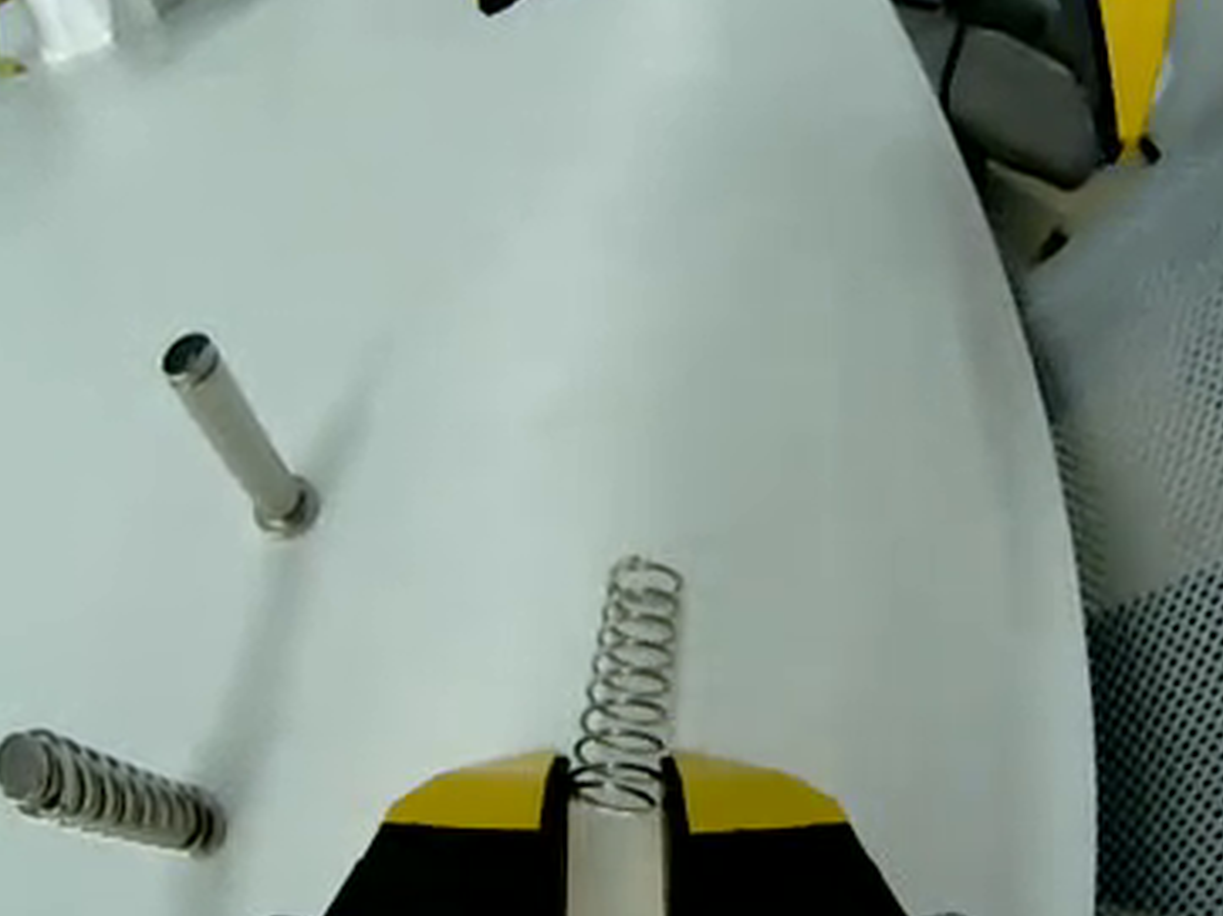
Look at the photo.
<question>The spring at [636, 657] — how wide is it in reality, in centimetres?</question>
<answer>roughly 1.7 centimetres</answer>
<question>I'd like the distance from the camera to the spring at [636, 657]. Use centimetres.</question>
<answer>roughly 14.7 centimetres</answer>
